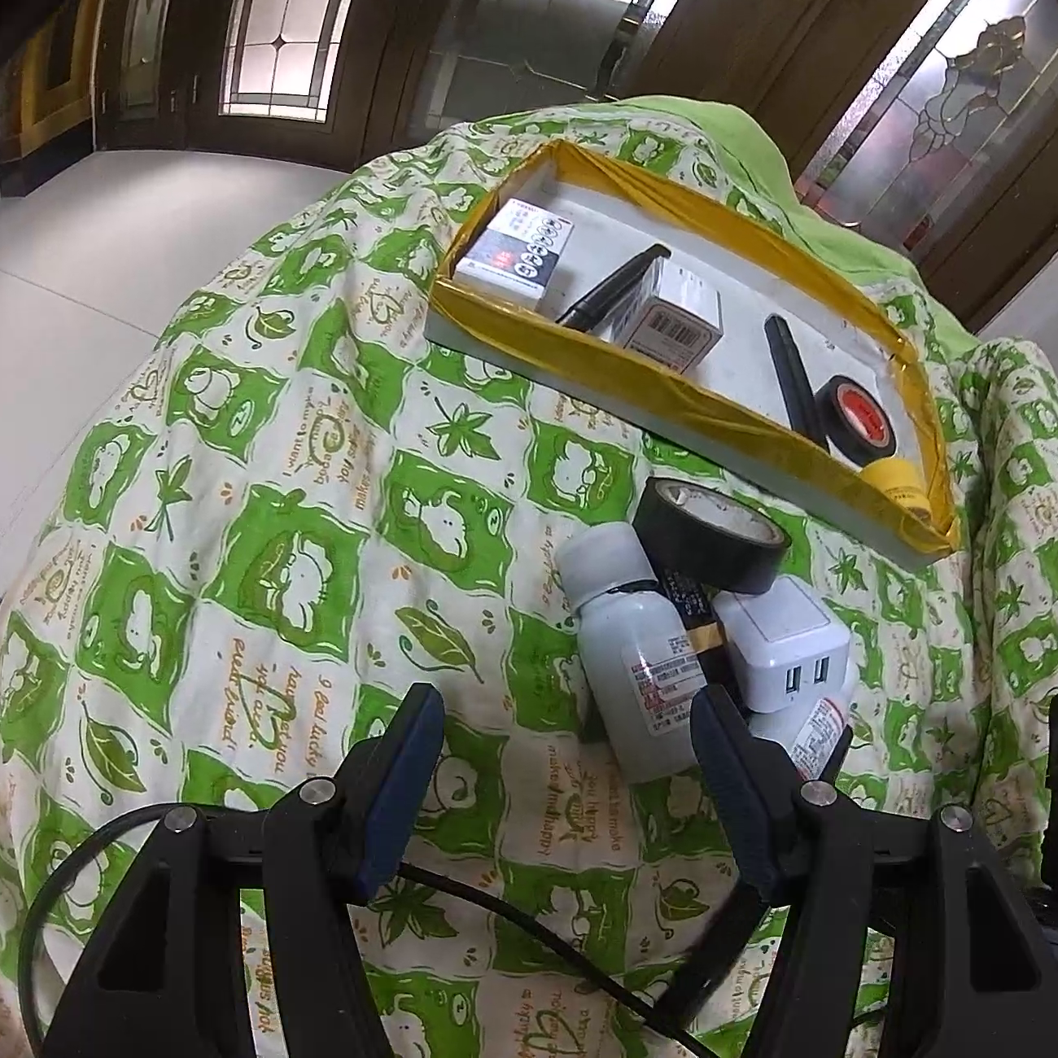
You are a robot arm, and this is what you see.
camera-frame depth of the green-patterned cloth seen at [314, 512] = 13 cm
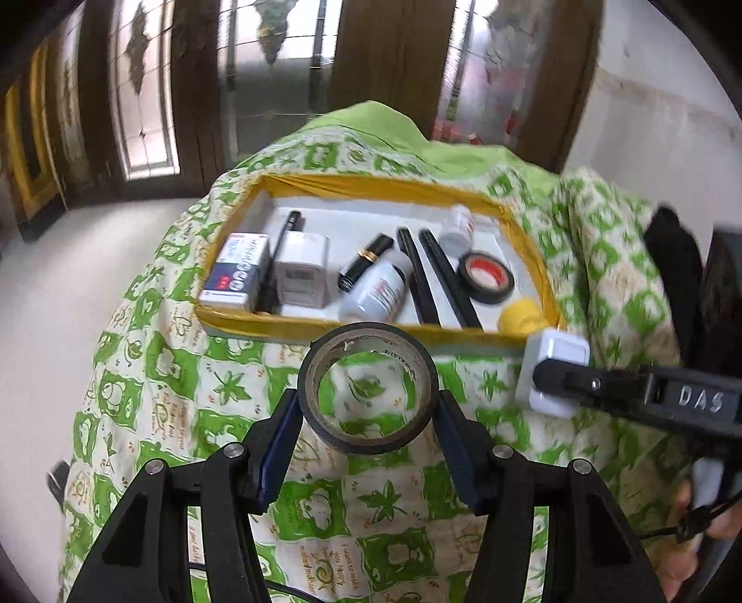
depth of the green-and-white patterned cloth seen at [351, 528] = 13 cm
